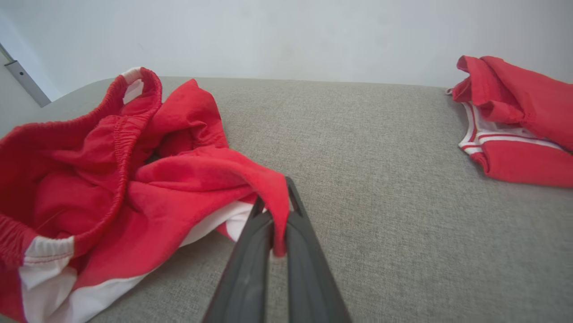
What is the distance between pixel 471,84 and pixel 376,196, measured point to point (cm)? Roughly 17.2cm.
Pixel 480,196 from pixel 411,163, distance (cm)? Roughly 5.3cm.
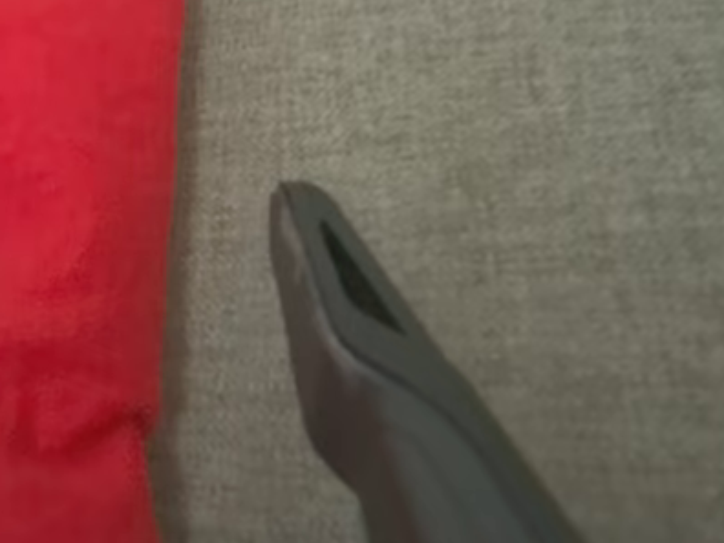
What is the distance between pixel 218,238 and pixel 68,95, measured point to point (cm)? Roughly 2.7cm.
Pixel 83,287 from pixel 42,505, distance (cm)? Roughly 2.3cm.
